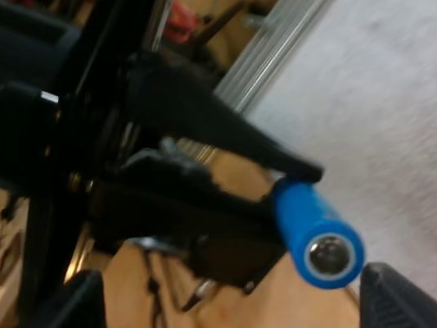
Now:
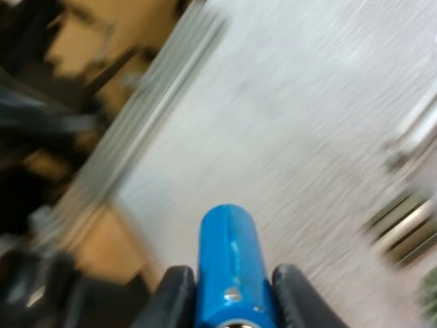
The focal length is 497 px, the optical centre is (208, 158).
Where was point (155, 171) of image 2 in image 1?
[272, 113]
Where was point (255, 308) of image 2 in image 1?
moved
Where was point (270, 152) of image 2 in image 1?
[401, 93]
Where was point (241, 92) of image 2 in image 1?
[371, 31]
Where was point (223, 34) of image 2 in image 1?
out of view
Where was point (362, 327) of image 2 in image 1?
out of view
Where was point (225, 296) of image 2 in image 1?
moved
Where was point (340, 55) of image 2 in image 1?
out of view
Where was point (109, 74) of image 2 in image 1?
[214, 29]
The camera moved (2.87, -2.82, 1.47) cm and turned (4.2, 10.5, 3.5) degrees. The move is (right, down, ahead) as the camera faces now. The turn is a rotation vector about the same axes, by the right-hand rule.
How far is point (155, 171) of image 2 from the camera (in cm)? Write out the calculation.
Same point in image 1: (272, 113)
Lens distortion: small
Corrected for the turn = (272, 113) rotated by (-4.2, -10.5, -3.5) degrees = (179, 149)
Disparity in x = 179 − 155 = 24 px
Pixels from centre = 179 − 208 = -29 px
Depth = (focal length × move right − pixels from centre × move ahead) / disparity = (497 × 2.87 − (-29) × 1.47) / 24 = (1426.39 − (-42.63)) / 24 = 1469.02 / 24 = 61.2 cm
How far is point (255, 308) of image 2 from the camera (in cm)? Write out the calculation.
Same point in image 1: it moved, so can't triangulate
Depth ≈ 9.2 cm
